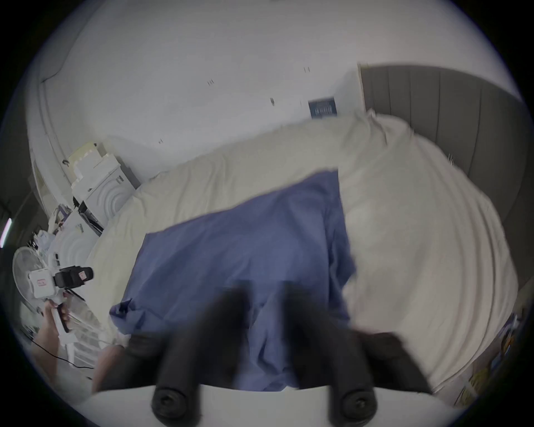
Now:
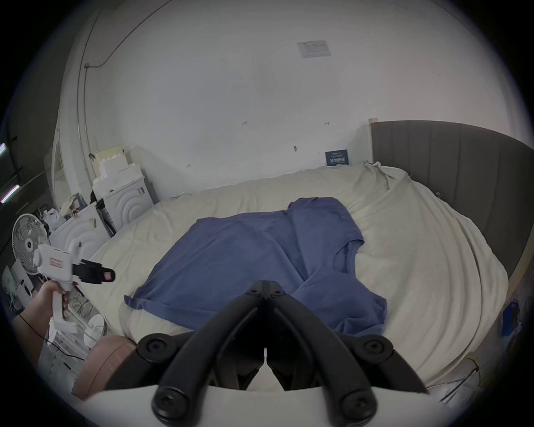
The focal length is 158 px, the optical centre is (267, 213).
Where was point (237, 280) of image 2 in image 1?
[196, 285]
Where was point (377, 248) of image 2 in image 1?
[374, 233]
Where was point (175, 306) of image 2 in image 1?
[146, 315]
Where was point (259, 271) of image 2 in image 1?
[218, 273]
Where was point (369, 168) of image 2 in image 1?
[361, 119]
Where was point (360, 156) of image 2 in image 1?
[350, 105]
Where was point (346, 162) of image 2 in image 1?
[334, 112]
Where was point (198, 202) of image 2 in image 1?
[171, 180]
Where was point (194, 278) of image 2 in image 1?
[159, 281]
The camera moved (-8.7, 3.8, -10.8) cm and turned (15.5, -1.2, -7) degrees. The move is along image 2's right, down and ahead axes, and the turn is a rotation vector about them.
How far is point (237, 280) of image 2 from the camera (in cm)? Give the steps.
Match in image 1: (196, 285)
Lens distortion: too large to triangulate
Estimated depth ≈ 33.8 cm
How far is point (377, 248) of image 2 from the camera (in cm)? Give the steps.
Match in image 1: (374, 233)
Lens distortion: too large to triangulate
Estimated depth ≈ 31.7 cm
